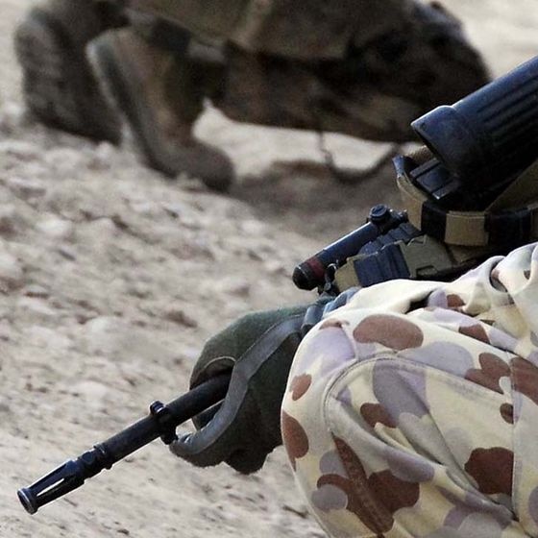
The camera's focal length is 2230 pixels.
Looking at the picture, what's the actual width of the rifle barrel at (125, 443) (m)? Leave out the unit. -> 0.02
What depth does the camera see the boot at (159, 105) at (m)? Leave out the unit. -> 3.47
